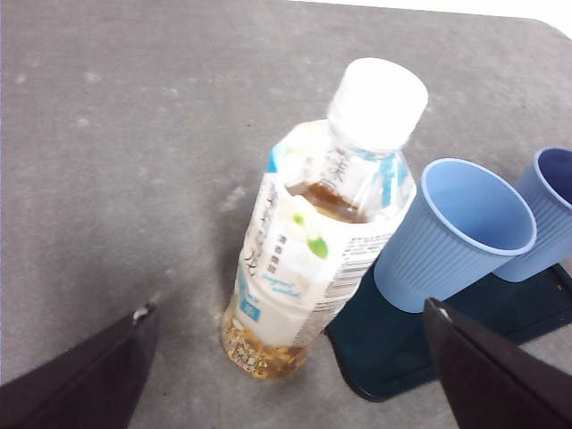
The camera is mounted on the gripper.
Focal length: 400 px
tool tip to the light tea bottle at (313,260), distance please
around 1.8 inches
